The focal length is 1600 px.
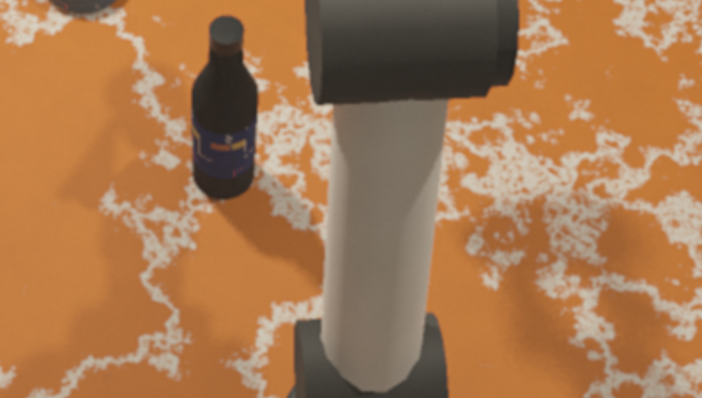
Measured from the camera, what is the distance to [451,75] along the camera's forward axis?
1.005m

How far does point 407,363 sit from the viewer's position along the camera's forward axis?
4.001 ft

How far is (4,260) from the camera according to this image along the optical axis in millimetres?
1450

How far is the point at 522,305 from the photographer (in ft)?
4.827

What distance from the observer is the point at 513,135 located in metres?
1.563

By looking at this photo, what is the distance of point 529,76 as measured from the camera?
159.9 cm

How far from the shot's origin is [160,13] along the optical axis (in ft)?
5.263
